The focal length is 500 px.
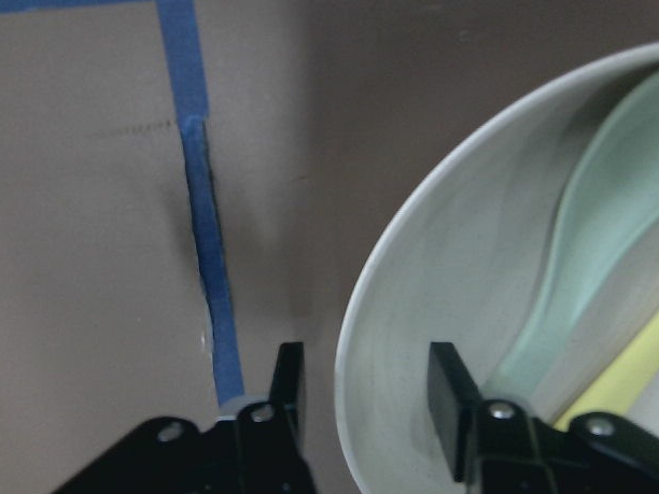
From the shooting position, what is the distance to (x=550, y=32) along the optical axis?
0.150 meters

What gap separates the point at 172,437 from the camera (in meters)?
0.101

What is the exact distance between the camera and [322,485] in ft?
0.690

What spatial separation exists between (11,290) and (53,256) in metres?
0.019

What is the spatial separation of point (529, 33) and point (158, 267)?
137 millimetres

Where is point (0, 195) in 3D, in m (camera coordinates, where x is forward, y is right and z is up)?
(0.155, -0.101, 0.016)

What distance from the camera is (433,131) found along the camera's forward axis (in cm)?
15.8

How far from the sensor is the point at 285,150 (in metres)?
0.157

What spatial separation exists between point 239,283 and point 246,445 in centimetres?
8.1

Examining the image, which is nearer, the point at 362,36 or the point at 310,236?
the point at 362,36

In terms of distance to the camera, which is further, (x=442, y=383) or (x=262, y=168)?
(x=262, y=168)

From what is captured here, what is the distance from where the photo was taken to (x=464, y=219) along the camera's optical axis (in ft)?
0.510

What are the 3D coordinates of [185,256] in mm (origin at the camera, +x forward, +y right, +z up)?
(167, -48, -3)

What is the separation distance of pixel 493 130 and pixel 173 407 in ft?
0.489

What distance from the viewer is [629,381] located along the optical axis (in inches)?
6.90

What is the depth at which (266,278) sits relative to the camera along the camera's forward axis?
0.567 feet

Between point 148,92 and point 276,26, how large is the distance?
4.2 centimetres

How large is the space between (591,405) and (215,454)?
0.141 metres

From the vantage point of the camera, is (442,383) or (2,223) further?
(2,223)

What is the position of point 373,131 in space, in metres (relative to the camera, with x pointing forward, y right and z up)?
(0.157, 0.014, 0.036)

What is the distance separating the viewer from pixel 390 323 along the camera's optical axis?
0.541 ft
